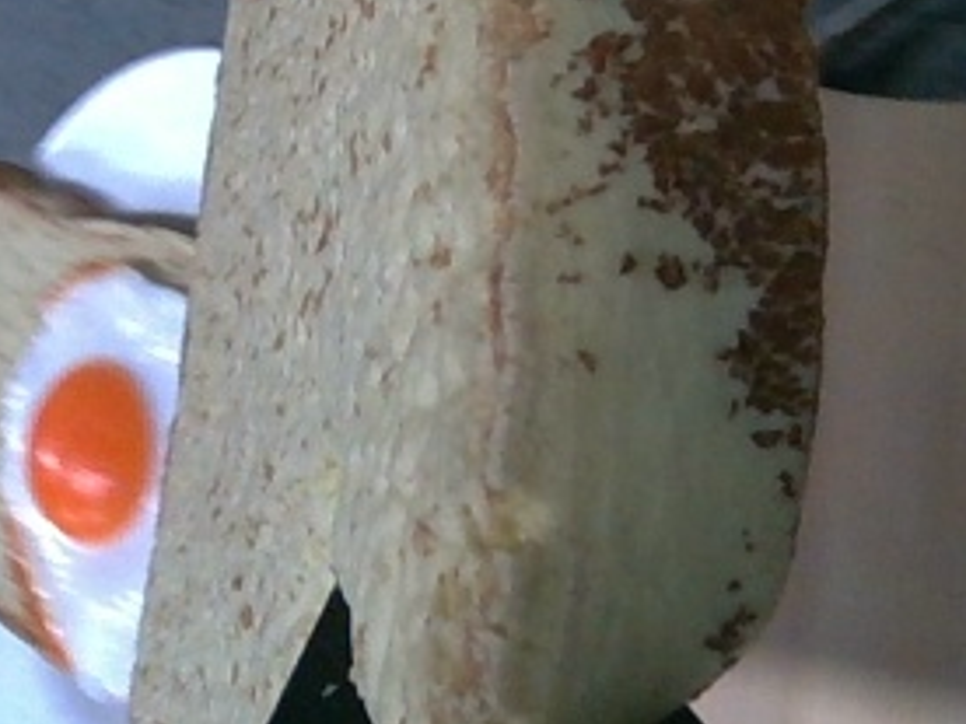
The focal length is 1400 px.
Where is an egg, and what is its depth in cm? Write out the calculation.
Position in the image: (92, 386)
Edge pixels: (51, 637), (111, 267)
Apparent size = sqrt((111 - 51)**2 + (637 - 267)**2) = 375 px
Actual size ~ 9.0 cm
Depth = focal length * actual size / apparent size = 1400 * 9.0 / 375 = 33.6 cm
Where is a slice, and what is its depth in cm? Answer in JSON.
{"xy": [502, 365], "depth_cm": 6.7}
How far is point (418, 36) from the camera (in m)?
0.085
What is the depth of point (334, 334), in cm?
9.6
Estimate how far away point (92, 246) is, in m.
0.348
